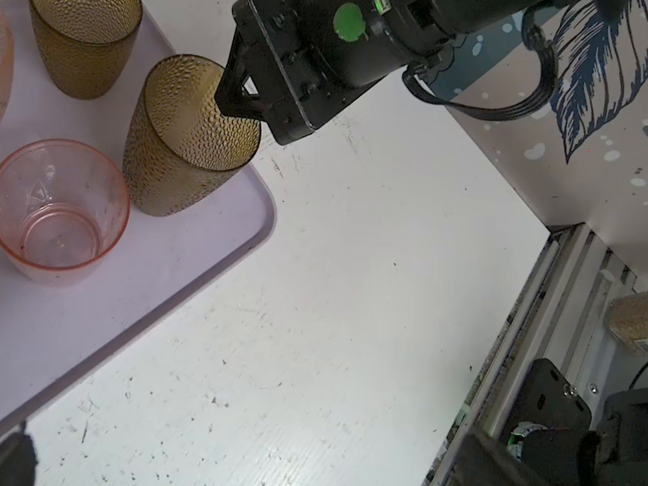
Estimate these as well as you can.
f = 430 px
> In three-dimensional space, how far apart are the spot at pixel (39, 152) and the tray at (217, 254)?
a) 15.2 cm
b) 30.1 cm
a
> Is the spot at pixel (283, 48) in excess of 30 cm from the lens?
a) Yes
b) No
b
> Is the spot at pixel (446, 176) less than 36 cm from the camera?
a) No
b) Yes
a
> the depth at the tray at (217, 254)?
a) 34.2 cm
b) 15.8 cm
a
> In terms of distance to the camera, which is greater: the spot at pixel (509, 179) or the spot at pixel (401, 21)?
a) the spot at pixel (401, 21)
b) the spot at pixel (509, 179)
b
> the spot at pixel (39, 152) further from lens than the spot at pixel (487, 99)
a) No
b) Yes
a
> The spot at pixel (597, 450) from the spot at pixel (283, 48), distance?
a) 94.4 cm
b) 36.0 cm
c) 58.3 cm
b
